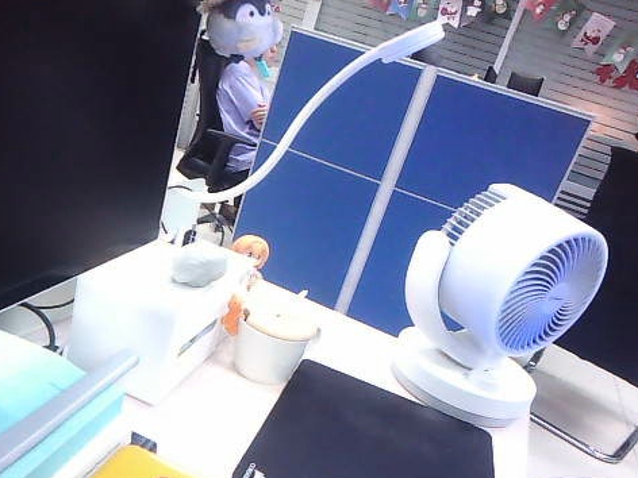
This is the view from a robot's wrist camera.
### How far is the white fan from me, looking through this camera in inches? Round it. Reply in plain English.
The distance between the lens and the white fan is 29 inches.

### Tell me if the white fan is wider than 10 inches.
no

